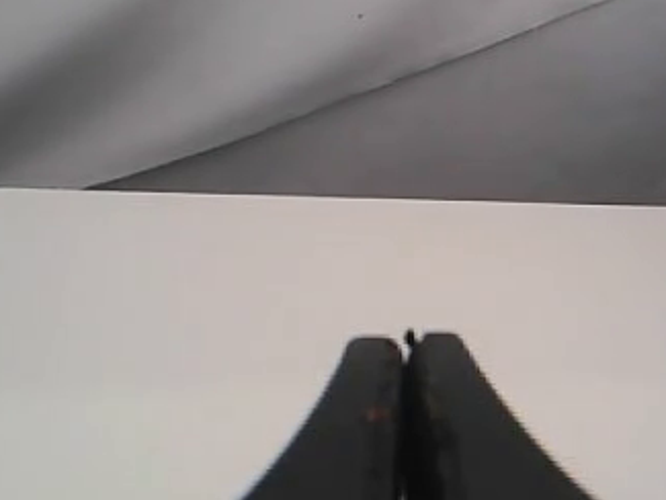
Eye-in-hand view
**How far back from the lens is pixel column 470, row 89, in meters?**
1.125 m.

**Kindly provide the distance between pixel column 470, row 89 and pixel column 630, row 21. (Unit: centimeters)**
I get 20.2 cm.

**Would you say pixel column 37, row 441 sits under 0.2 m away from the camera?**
No

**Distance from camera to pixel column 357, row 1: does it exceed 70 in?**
No

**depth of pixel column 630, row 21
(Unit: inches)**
Pixel column 630, row 21 sits about 44.4 in away.

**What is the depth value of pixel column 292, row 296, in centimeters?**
63.7 cm.

